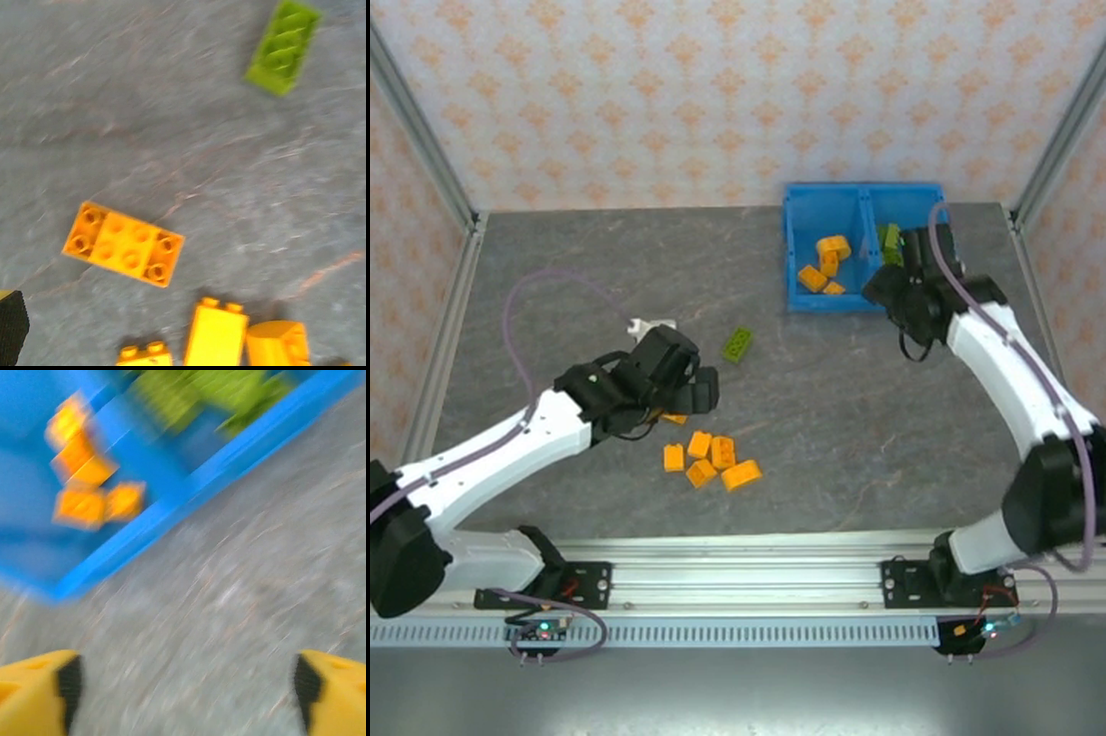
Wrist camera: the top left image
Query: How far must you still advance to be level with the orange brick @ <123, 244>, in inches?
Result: approx. 4.0 inches
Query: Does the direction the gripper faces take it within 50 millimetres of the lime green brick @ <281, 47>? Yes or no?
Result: no
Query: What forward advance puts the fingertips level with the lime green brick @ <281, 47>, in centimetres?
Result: approx. 19.4 centimetres
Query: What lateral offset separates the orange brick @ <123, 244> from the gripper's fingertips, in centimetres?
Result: left by 4.5 centimetres
